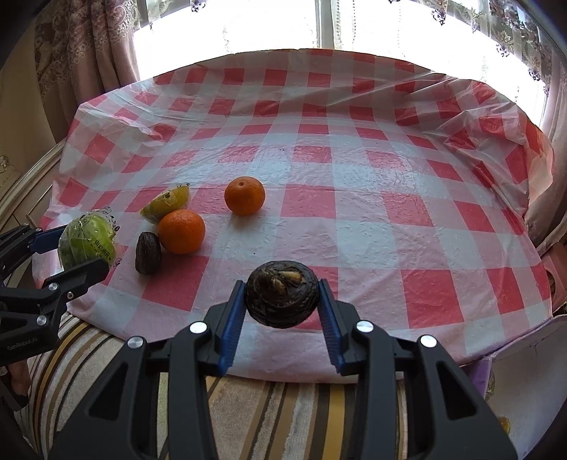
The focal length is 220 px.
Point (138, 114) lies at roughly 384mm from the camera.
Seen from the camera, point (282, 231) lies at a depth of 207mm.
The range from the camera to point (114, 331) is 137mm.
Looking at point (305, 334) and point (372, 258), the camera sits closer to point (305, 334).
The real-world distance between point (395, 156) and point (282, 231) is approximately 237mm.
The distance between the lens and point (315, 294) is 109mm.
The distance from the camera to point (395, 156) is 301mm.
